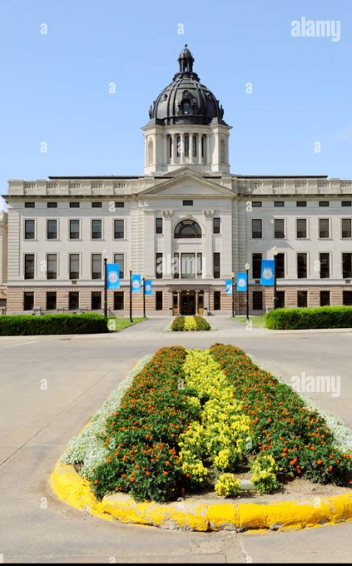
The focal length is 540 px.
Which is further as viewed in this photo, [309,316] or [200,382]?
[309,316]

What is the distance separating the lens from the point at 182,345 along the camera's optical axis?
2468 cm

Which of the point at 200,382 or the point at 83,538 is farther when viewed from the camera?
the point at 200,382

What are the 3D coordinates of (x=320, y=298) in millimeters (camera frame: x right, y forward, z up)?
(17877, 66874, -1899)

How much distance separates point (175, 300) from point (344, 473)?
58.2 metres

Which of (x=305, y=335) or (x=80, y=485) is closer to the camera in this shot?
(x=80, y=485)

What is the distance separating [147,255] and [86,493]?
59.7 meters

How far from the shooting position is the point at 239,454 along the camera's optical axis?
6355mm

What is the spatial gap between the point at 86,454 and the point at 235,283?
191 feet

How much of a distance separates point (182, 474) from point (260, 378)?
4.55m

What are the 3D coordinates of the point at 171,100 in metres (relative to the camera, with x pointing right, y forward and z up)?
(-0.59, 78.23, 26.23)

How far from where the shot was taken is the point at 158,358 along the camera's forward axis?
45.6 ft

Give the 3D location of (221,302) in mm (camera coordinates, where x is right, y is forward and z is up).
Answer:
(5404, 64057, -2308)

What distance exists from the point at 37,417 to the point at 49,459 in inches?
98.6

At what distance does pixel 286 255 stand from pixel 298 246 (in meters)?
1.80

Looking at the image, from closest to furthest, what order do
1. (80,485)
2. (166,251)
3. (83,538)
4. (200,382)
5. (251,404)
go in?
(83,538) < (80,485) < (251,404) < (200,382) < (166,251)

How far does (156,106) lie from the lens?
262ft

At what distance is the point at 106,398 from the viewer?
1127 centimetres

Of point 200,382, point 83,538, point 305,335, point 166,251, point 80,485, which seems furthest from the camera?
point 166,251

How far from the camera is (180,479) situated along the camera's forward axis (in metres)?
5.54

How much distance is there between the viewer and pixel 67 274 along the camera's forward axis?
6665cm

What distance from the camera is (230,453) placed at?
6216 millimetres

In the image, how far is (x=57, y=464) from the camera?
6.68 m
